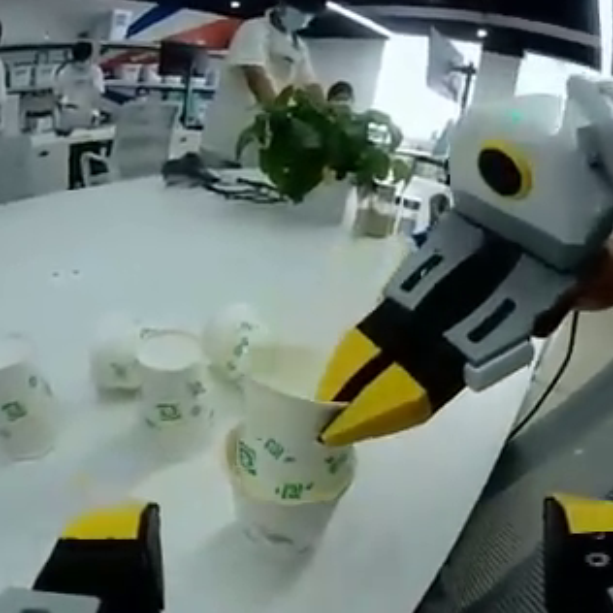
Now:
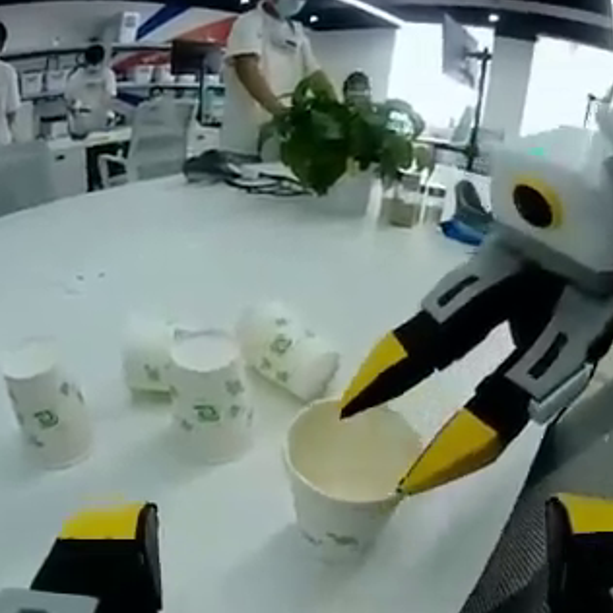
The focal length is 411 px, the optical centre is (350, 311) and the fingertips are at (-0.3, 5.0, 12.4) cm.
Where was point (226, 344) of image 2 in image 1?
[191, 346]
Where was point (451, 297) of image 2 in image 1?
[415, 282]
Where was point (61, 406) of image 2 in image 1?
[28, 399]
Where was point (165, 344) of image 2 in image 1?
[132, 343]
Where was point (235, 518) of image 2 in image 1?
[190, 514]
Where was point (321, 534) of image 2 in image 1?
[258, 532]
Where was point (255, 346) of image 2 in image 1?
[220, 349]
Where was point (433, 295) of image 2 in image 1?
[396, 279]
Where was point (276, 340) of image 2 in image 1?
[240, 343]
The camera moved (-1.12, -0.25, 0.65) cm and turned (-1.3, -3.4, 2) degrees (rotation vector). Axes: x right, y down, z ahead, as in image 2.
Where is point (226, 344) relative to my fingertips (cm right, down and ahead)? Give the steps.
In image 1: (191, 346)
Lens distortion: small
Corrected for the turn = (191, 346) rotated by (1.3, 3.4, -2) degrees = (220, 341)
Shift in x = 220 − 226 = -6 px, too small to triangulate
Estimated depth ≈ 29.0 cm
Right of the camera ≈ -9.0 cm
Down from the camera ≈ 2.4 cm
From the fingertips = (right, down, depth) − fingertips = (-9.0, 2.4, 29.0) − (-0.3, 5.0, 12.4) = (-8.7, -2.6, 16.6) cm
Is that point where the fingertips would close? no
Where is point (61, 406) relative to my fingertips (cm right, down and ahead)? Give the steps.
In image 1: (28, 399)
Lens distortion: too large to triangulate
Estimated depth ≈ 24.1 cm
Right of the camera ≈ -21.2 cm
Down from the camera ≈ 6.9 cm
From the fingertips = (right, down, depth) − fingertips = (-21.2, 6.9, 24.1) − (-0.3, 5.0, 12.4) = (-20.9, 1.9, 11.7) cm
Is that point where the fingertips would close? no
